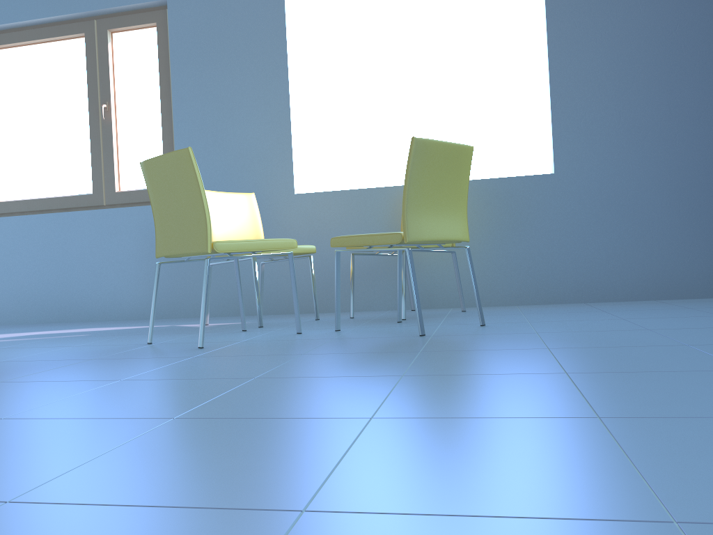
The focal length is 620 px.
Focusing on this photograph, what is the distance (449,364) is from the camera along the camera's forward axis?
152 centimetres

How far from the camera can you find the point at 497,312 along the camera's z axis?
302 cm

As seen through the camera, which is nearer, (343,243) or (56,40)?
(343,243)

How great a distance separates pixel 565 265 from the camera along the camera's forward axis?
132 inches

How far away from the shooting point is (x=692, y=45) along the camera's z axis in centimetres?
322

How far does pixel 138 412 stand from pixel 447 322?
1.69m

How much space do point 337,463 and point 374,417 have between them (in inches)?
9.3

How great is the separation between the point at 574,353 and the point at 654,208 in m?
2.02

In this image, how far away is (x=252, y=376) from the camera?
1491 millimetres

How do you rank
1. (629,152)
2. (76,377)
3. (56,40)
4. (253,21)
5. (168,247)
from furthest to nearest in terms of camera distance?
(56,40) > (253,21) > (629,152) > (168,247) > (76,377)

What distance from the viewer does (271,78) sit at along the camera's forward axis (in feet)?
12.1

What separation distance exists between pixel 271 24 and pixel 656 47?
215cm

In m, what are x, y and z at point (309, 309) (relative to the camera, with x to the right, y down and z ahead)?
(-0.28, 0.25, 3.65)

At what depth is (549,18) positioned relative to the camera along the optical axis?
3.36 m

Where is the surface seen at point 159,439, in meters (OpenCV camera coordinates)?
(-0.30, 0.26, 0.95)

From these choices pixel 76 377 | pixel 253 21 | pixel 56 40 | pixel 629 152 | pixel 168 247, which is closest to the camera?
pixel 76 377

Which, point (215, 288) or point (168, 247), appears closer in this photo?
point (168, 247)

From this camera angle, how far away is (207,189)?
3.77 m

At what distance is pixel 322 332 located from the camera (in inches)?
97.4

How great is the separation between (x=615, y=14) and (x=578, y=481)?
10.7 ft

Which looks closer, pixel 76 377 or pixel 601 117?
pixel 76 377

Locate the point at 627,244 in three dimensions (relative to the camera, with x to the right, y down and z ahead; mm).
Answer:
(1441, -124, 3288)

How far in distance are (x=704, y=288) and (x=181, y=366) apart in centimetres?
274
